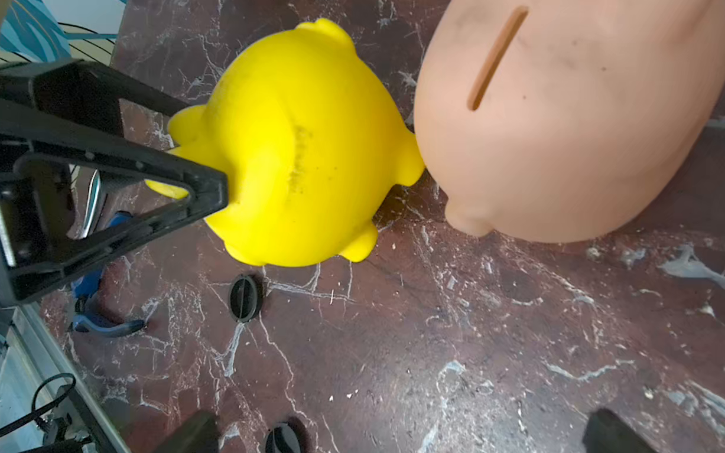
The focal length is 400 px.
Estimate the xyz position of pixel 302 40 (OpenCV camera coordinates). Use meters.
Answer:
(-0.027, -0.081, 0.185)

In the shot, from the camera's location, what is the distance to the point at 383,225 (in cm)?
26.1

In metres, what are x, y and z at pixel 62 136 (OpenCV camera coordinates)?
(-0.100, -0.029, 0.143)

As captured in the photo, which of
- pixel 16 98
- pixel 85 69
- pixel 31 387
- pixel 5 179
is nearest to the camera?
pixel 5 179

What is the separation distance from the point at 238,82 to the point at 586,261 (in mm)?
181

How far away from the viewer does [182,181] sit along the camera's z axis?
168 millimetres

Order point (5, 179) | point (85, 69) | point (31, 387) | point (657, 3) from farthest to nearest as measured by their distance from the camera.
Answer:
point (31, 387)
point (85, 69)
point (5, 179)
point (657, 3)

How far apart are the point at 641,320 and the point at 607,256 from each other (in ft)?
0.097

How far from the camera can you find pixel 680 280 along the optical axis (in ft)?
0.535

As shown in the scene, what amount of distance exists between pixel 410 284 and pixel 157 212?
0.140 m

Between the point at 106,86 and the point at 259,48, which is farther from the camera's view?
the point at 106,86

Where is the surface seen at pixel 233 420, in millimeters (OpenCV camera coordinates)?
(-98, 139, 328)

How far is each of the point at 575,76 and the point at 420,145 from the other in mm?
60

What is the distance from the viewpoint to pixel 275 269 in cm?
31.8

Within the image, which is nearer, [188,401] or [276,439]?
[276,439]

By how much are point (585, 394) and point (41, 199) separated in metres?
0.235

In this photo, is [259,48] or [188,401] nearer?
[259,48]

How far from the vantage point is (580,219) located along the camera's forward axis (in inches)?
5.17

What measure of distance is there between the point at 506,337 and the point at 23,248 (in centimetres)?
20.7

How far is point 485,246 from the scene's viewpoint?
0.217 metres

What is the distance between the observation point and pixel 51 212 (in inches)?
6.19

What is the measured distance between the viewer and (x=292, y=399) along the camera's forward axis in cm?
29.3

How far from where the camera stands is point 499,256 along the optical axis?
8.36 inches
